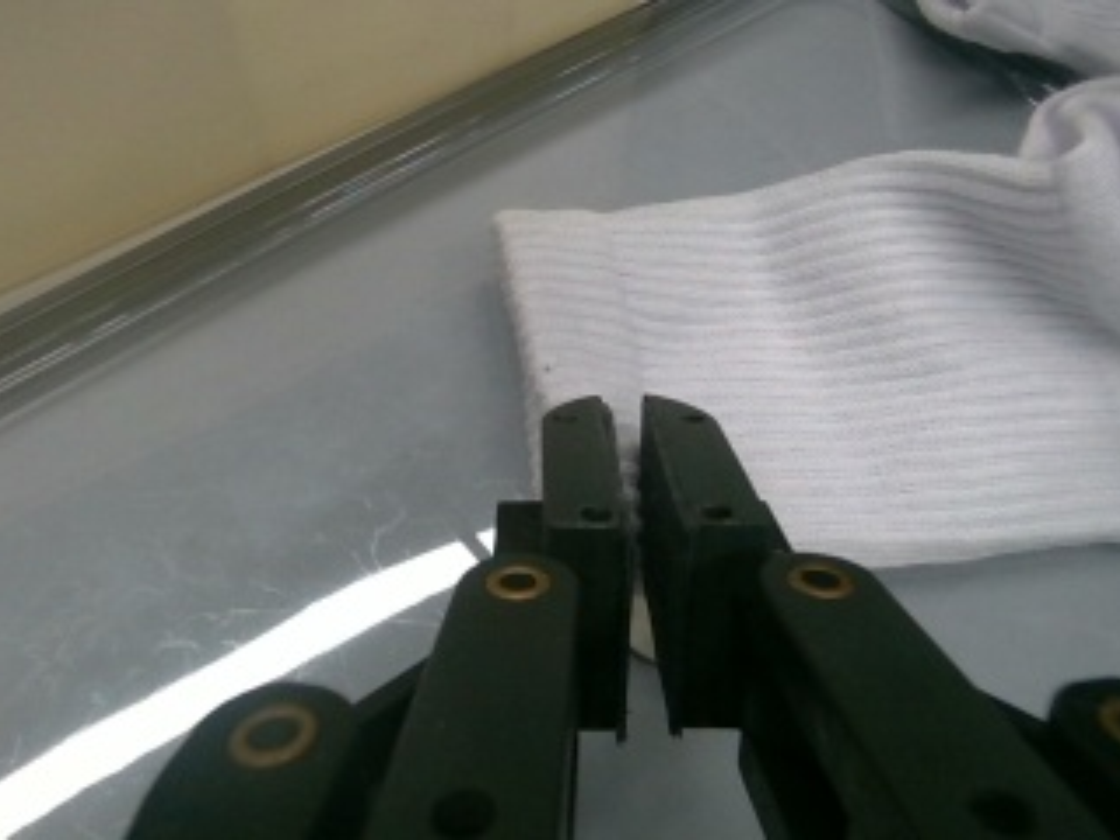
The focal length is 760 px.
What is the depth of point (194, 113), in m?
0.128
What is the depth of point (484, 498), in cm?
12.5
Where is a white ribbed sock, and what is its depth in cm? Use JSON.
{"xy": [967, 334], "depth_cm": 11.0}
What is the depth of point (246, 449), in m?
0.127
